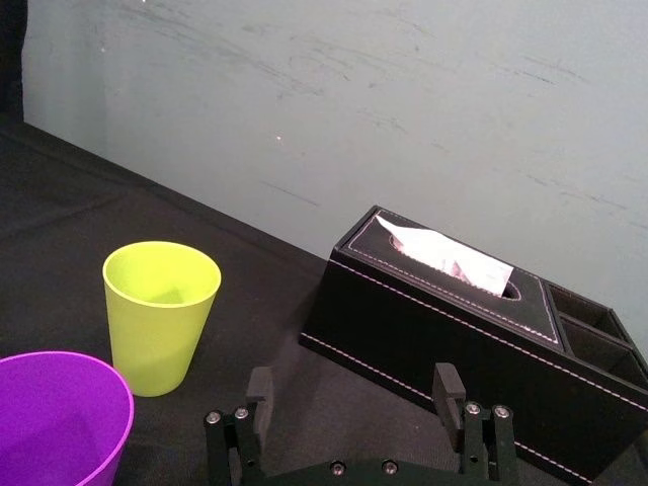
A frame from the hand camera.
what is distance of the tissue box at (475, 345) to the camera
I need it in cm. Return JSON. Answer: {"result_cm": 27.8}
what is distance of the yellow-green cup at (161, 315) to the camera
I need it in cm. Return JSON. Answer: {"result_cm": 20.6}
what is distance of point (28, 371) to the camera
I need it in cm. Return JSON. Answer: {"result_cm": 15.6}
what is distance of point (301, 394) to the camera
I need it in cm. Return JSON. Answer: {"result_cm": 28.8}
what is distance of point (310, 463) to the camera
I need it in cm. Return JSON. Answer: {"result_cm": 24.4}
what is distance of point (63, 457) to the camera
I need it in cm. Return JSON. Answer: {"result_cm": 18.1}
